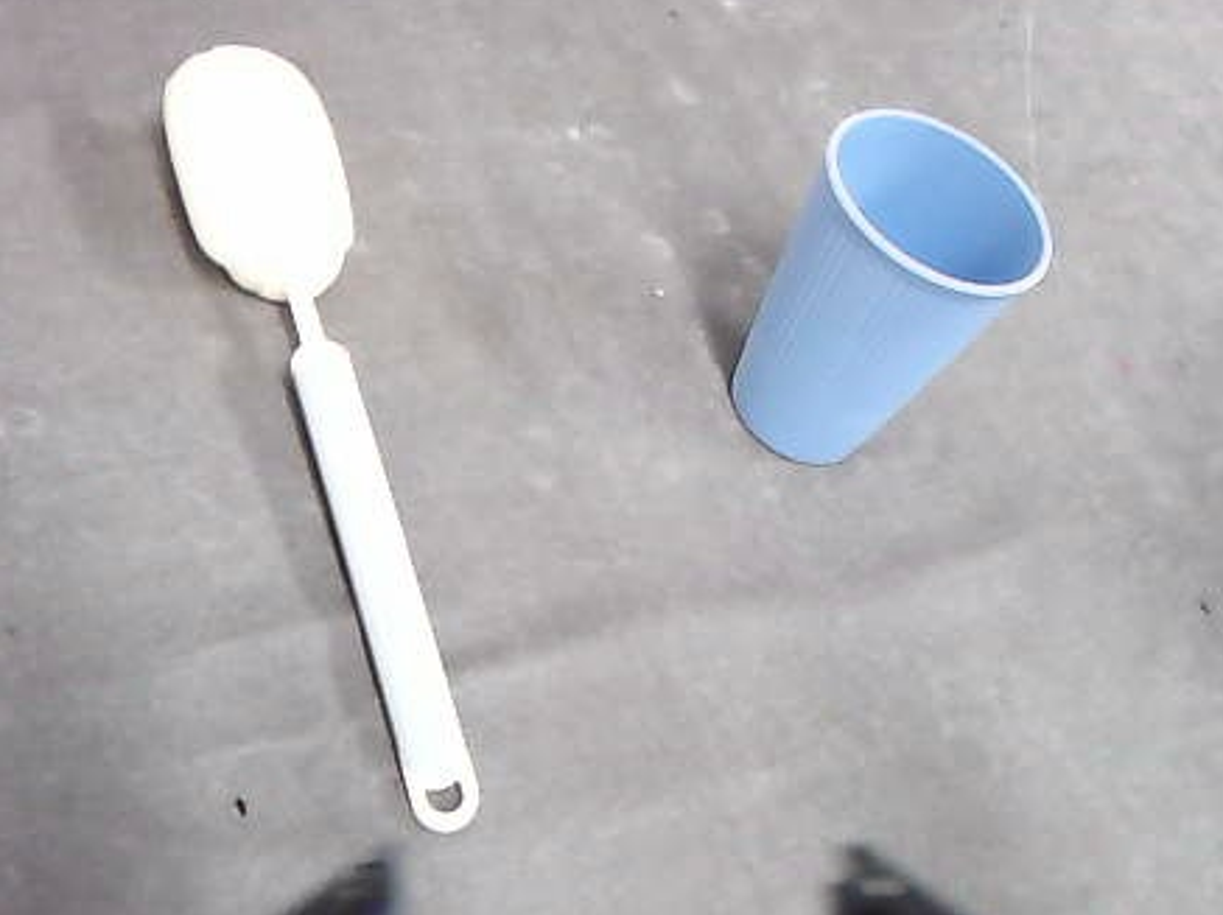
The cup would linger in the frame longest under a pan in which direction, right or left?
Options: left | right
right
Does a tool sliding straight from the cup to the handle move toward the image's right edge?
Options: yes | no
no
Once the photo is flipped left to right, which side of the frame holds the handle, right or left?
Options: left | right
right
